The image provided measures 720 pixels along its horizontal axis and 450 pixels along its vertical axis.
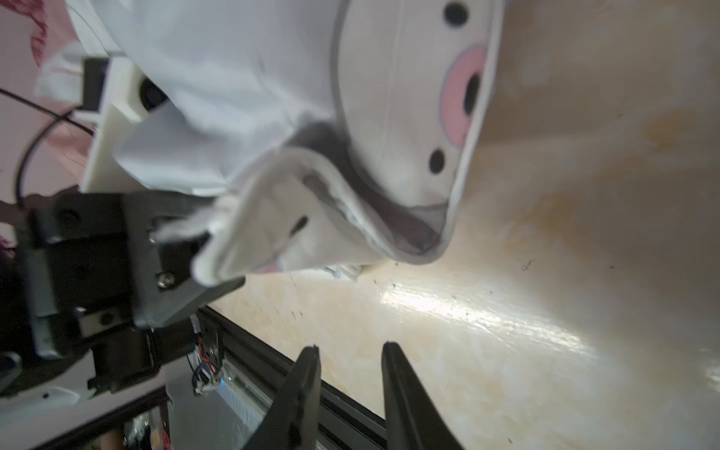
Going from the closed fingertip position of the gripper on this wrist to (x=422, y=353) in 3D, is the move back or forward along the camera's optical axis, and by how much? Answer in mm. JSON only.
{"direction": "forward", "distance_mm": 86}

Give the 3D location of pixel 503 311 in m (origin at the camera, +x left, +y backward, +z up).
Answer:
(-0.087, -0.147, -0.050)

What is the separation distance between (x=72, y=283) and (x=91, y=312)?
0.02 metres

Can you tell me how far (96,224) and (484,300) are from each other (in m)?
0.21

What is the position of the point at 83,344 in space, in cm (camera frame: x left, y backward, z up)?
(12.4, -11.6, -5.3)

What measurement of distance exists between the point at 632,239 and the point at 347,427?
0.809 ft

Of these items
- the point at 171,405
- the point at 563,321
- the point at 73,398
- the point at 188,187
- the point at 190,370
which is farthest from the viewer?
the point at 171,405

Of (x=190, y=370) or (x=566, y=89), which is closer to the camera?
(x=566, y=89)

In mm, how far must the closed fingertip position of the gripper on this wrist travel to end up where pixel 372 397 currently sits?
149

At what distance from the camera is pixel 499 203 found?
145 mm

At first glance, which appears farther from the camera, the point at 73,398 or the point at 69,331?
the point at 73,398

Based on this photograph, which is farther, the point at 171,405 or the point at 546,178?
the point at 171,405

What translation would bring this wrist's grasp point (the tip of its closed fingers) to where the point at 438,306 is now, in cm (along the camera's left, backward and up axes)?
(-5.7, -7.7, -0.4)

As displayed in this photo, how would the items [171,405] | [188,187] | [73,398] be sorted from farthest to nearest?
1. [171,405]
2. [73,398]
3. [188,187]

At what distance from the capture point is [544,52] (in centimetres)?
12.8

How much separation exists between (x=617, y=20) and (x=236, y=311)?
1.455 feet

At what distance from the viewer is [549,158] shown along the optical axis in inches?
5.09

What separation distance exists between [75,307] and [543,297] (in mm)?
226

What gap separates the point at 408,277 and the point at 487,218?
0.07 meters

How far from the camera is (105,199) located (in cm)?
12.3

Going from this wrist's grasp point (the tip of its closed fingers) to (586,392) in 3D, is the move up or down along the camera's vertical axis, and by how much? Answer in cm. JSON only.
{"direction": "down", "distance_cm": 2.9}

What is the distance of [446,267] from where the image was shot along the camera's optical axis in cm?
16.7

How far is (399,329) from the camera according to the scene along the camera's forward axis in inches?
7.60

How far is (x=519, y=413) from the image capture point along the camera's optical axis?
144 mm

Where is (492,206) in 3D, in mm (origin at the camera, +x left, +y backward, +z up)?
(-82, -147, 8)

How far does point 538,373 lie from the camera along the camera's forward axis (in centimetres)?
13.7

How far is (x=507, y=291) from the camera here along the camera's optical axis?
0.14m
